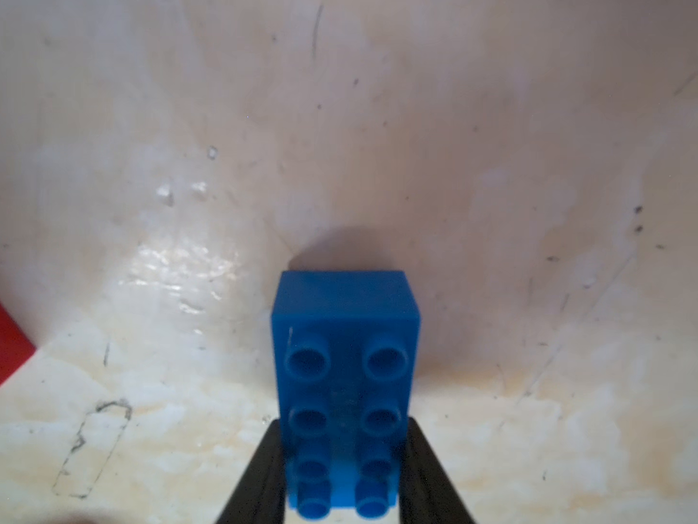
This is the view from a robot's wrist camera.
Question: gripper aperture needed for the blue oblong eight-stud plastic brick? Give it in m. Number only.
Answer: 0.031

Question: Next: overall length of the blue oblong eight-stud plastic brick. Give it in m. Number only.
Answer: 0.061

